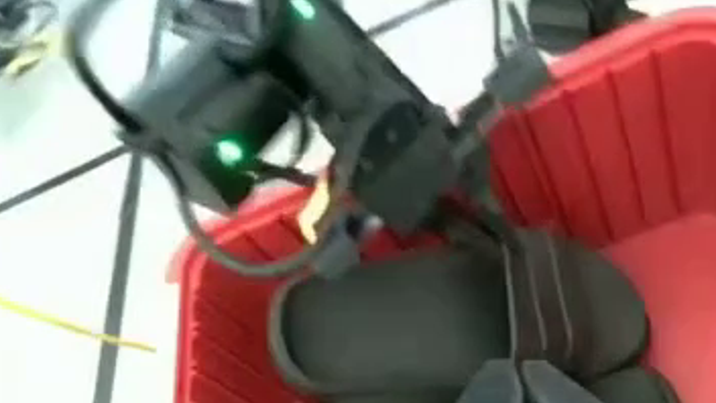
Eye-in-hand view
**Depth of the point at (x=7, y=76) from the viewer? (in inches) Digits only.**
139.8

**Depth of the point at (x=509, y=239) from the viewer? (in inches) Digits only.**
16.2

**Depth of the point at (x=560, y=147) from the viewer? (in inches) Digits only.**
18.5

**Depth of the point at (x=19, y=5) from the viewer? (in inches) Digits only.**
155.1

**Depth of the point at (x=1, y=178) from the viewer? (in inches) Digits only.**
117.2

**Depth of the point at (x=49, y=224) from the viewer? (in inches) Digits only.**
102.7

